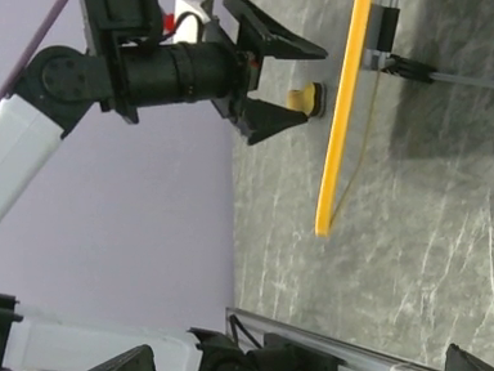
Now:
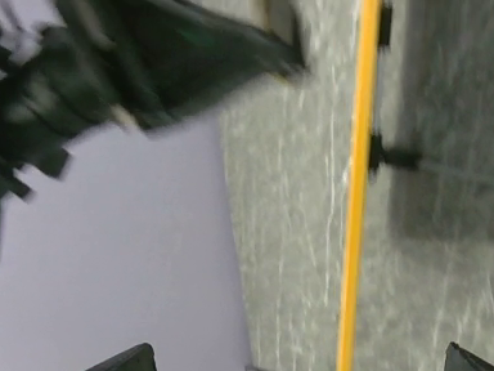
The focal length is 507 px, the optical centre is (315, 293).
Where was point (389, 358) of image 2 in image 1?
[373, 288]
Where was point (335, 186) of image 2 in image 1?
hidden
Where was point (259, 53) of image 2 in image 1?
moved
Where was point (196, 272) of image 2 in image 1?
[189, 203]
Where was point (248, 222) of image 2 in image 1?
[249, 155]
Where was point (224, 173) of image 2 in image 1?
hidden
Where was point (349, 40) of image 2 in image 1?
out of view
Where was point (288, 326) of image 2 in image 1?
[275, 262]
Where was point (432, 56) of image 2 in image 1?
out of view
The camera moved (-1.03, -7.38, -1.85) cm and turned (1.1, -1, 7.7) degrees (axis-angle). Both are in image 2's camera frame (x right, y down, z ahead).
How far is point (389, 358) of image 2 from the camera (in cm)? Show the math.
Same point in image 1: (373, 288)
Lens distortion: small
With the camera's turn undone = (373, 288) rotated by (-1.1, 1, -7.7) degrees = (381, 289)
Parallax in y = 289 - 358 = -69 px
Pixels from centre = 289 - 293 = -4 px
Depth = (focal length * move down - pixels from centre * move ahead) / parallax = (507 * (-7.38) - (-4) * (-1.85)) / (-69) = (-3741.66 - 7.4) / (-69) = -3749.06 / (-69) = 54.3 cm
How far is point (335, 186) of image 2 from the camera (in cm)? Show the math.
Same point in image 1: hidden, so can't triangulate
Estimated depth ~ 58.1 cm
